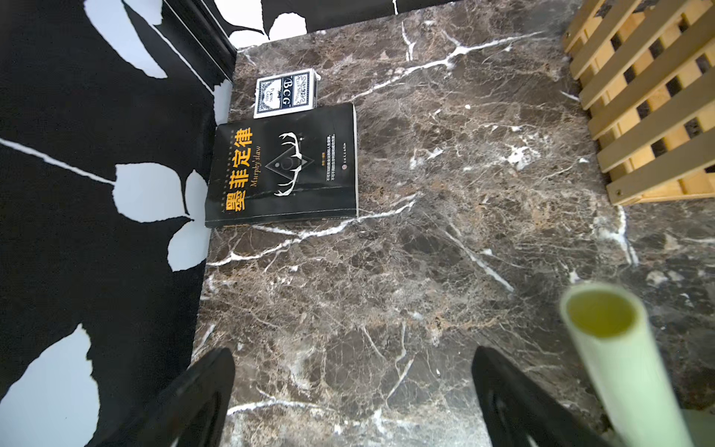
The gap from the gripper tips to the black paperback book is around 0.28 metres.
